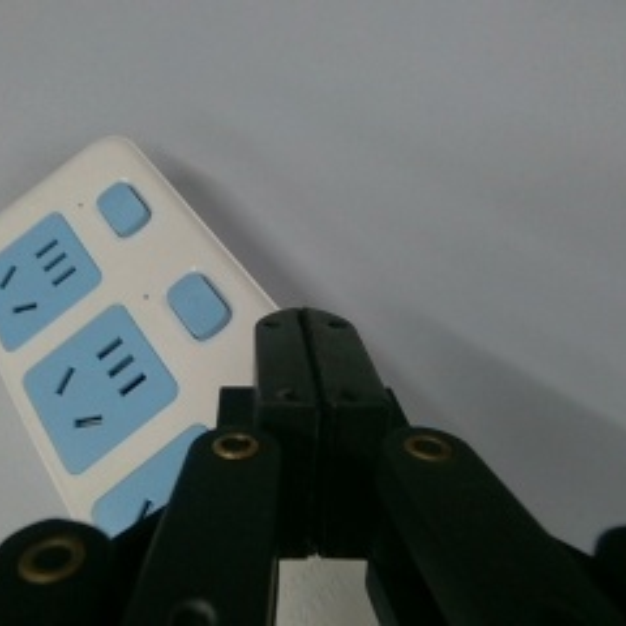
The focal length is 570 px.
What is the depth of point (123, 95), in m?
0.23
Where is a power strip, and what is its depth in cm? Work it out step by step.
Position in the image: (118, 306)
Edge pixels: (18, 410), (220, 244)
Size in pixels = √((220 - 18)² + (410 - 244)²) = 261 px
Actual size ≈ 6.9 cm
Depth = focal length × actual size / size in pixels = 570 × 6.9 / 261 = 15.1 cm
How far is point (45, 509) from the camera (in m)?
0.17
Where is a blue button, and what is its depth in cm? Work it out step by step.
Position in the image: (199, 306)
Edge pixels: (182, 319), (214, 292)
Size in pixels = √((214 - 182)² + (319 - 292)²) = 42 px
Actual size ≈ 1.1 cm
Depth = focal length × actual size / size in pixels = 570 × 1.1 / 42 = 14.9 cm
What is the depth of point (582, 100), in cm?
17.2
